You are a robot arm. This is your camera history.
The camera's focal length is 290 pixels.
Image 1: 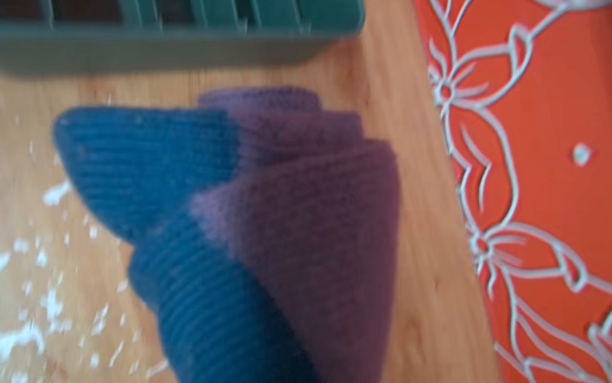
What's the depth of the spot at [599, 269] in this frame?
0.398 m
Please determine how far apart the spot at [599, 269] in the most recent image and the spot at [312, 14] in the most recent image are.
0.442 m
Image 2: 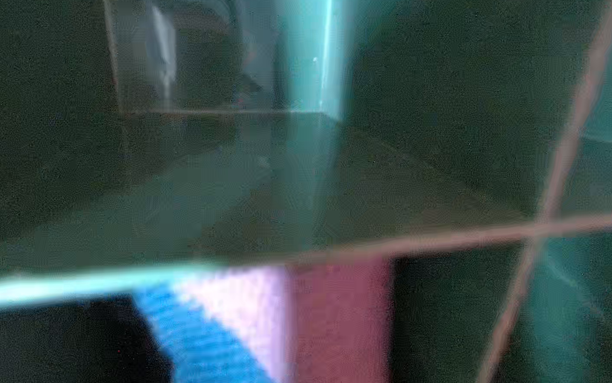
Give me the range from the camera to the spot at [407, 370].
0.078 m
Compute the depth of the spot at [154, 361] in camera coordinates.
0.071 m
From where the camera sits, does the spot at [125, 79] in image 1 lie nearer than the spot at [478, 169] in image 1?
Yes
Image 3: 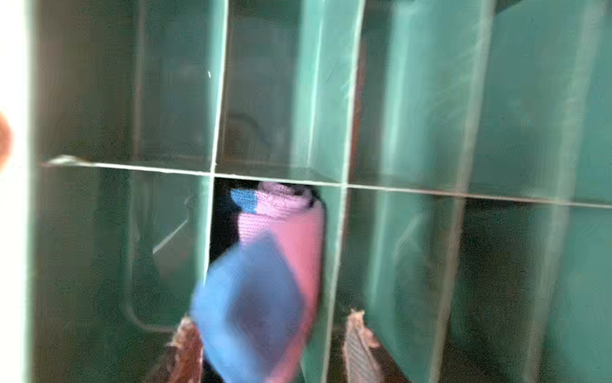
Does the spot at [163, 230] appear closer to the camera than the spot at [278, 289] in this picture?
No
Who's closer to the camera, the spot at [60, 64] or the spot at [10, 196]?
The spot at [60, 64]
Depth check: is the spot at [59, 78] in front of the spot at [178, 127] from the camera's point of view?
Yes
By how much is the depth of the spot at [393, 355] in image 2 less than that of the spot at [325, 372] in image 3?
0.071 m
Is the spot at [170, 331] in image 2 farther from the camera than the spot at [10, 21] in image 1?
No
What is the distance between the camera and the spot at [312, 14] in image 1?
0.307 m
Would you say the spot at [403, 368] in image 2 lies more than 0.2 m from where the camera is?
No
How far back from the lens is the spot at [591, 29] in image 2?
0.043 m
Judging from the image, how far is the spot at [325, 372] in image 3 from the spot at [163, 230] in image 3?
0.123 m
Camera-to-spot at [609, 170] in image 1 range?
0.365 m
